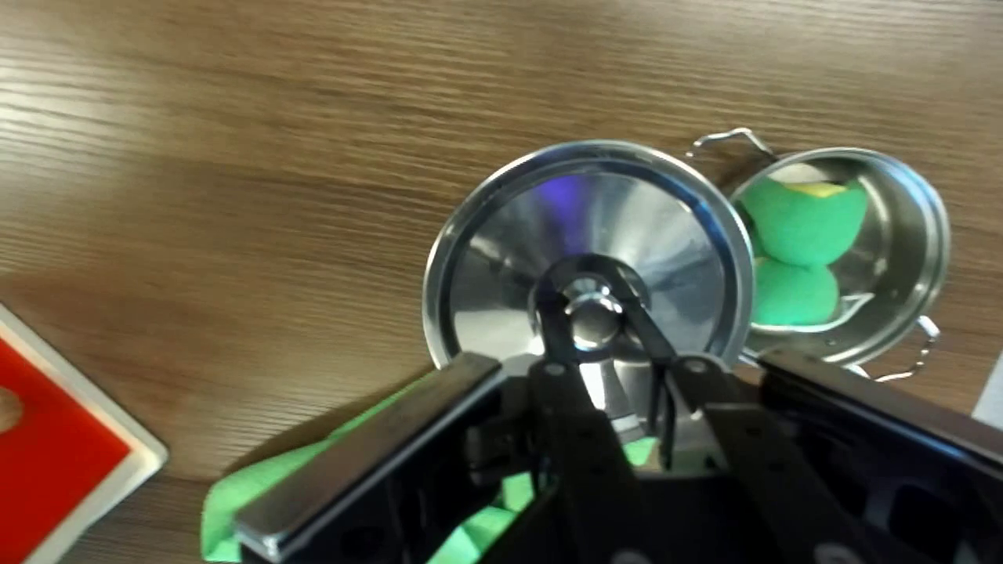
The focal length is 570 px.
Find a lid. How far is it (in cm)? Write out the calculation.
Pixel: (600, 197)
Edges: (431, 253), (749, 252)
Apparent span = √((749 - 431)² + (253 - 252)²) = 318 px
True span ≈ 9.9 cm
Distance from the camera = focal length · true span / apparent span = 570 · 9.9 / 318 = 17.7 cm
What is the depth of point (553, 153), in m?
0.17
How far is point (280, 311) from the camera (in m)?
0.31
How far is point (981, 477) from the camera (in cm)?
9.1
